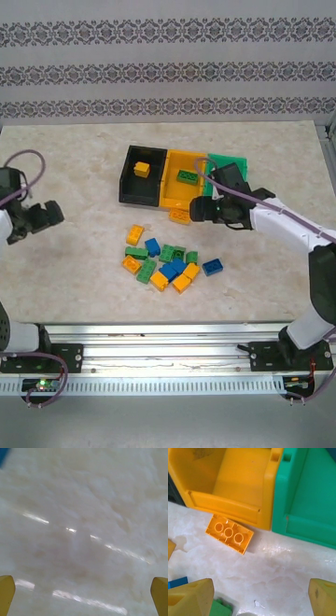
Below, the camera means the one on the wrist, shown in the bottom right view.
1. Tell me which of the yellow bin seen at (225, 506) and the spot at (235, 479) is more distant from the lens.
the spot at (235, 479)
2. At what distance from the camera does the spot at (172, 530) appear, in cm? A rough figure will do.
around 24 centimetres
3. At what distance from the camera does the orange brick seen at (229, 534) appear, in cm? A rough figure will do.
around 18 centimetres
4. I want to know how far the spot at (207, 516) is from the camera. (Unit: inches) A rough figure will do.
around 9 inches
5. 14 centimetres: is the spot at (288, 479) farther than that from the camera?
no
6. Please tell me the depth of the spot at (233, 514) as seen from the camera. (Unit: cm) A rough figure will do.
around 17 centimetres
